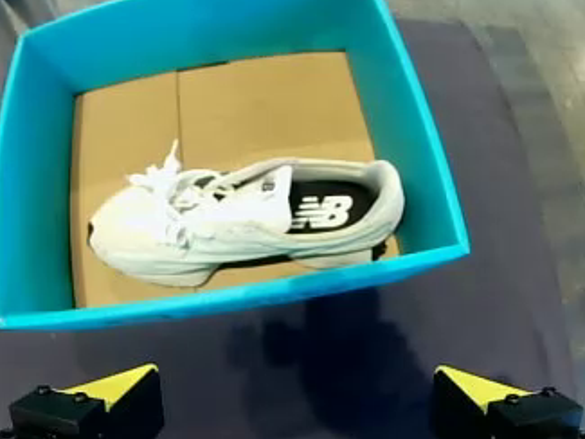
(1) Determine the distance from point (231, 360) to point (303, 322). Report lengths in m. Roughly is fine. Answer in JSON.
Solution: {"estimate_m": 0.08}
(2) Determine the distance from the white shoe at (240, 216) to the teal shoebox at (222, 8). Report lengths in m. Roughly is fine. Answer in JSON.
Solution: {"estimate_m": 0.23}
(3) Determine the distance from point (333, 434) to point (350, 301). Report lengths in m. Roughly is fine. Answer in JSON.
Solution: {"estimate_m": 0.14}
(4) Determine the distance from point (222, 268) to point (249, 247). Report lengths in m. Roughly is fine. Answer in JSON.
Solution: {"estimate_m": 0.10}
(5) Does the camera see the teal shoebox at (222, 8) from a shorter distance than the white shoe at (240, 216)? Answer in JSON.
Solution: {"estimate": false}
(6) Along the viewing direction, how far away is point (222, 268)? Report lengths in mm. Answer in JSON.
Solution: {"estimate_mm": 372}
